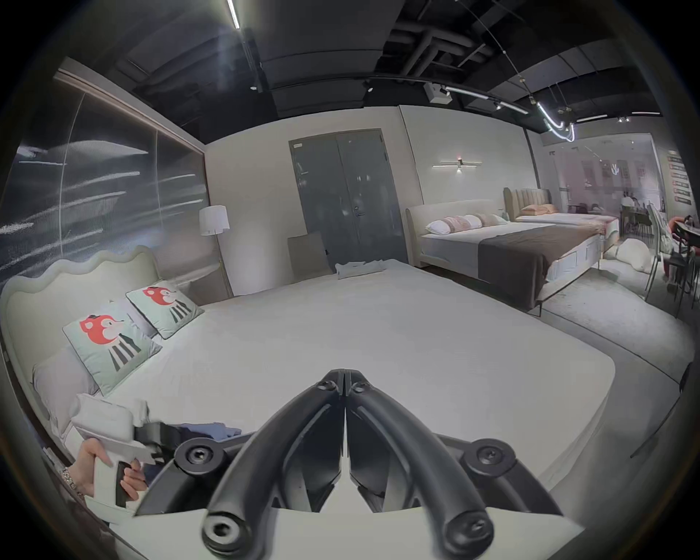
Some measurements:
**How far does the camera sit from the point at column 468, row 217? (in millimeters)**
2669 mm

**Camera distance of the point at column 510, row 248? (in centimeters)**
127.3 cm

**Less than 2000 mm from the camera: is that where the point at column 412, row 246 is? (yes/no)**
No

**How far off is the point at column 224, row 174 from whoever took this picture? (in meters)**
2.507 m

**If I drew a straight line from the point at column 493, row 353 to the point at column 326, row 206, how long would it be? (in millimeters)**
2875 mm

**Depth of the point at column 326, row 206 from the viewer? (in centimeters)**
287.5 cm

